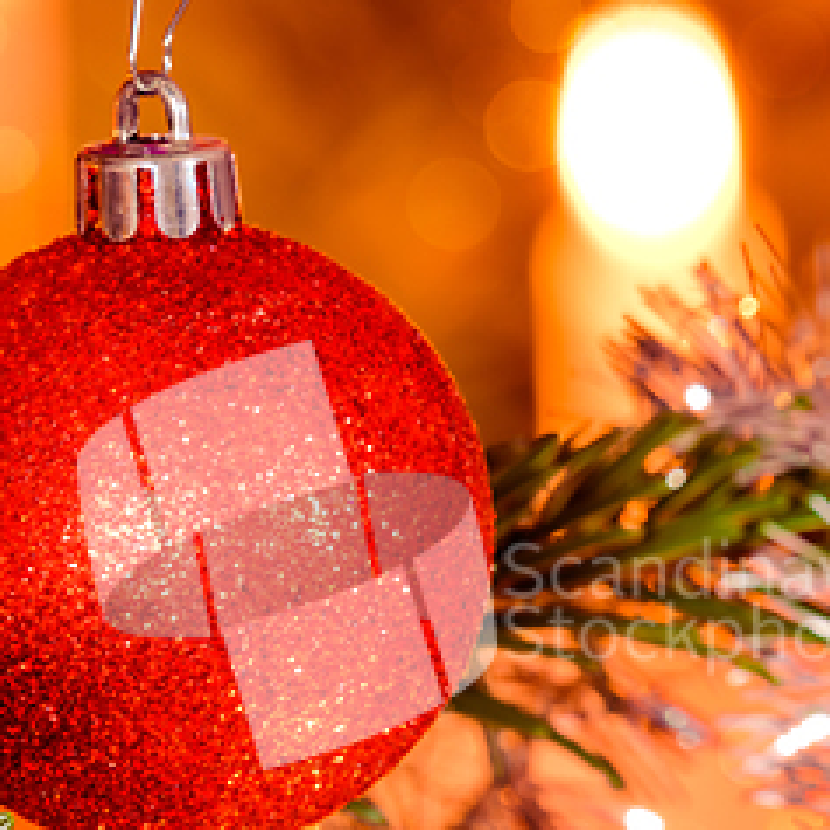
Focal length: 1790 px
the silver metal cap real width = 0.6 inches
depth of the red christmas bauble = 6.5 inches
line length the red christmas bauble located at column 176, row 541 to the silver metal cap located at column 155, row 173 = 1.5 inches
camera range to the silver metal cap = 6.8 inches
